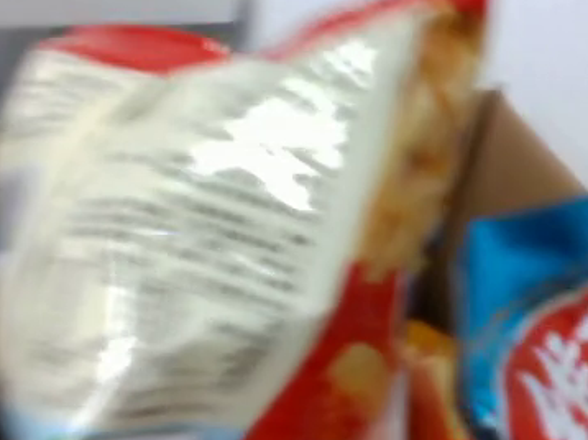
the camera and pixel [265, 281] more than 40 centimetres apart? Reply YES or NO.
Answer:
NO
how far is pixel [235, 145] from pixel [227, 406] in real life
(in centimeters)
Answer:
6
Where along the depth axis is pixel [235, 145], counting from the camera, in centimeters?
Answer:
22
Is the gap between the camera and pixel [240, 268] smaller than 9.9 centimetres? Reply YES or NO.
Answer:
NO
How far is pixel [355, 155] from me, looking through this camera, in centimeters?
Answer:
21
